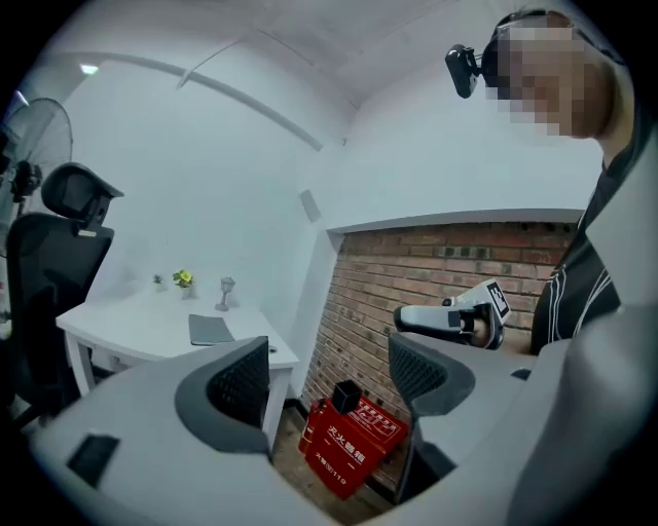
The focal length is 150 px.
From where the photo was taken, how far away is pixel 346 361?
2.574 feet

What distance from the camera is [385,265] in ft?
2.628

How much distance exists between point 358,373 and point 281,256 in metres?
0.853

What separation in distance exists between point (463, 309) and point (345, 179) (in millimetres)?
1133

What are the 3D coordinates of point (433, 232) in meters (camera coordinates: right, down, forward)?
(0.479, -0.137, 0.638)

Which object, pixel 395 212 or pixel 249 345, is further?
pixel 395 212

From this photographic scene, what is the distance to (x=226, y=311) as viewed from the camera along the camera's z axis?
0.713 m

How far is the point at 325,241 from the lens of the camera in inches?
42.24

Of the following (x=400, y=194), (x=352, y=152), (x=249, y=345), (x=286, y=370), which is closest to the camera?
(x=249, y=345)

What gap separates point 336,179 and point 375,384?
4.487 ft

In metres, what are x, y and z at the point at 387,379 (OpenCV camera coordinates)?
(0.260, 0.539, 0.588)

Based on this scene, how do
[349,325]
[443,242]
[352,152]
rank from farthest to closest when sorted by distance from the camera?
[352,152] → [349,325] → [443,242]

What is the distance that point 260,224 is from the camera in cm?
93.0

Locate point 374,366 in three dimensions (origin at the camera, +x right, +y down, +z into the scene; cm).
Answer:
(21.7, 50.8, 65.8)

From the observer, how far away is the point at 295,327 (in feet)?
3.155

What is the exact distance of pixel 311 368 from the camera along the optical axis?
980 mm

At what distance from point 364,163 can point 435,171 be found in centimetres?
53.3

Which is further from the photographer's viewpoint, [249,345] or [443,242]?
[443,242]

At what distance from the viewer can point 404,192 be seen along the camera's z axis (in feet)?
2.132

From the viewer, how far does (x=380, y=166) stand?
81.7cm

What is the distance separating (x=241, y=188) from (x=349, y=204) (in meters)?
0.686

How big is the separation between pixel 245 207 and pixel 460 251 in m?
1.147

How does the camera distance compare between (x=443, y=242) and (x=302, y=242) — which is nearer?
(x=443, y=242)
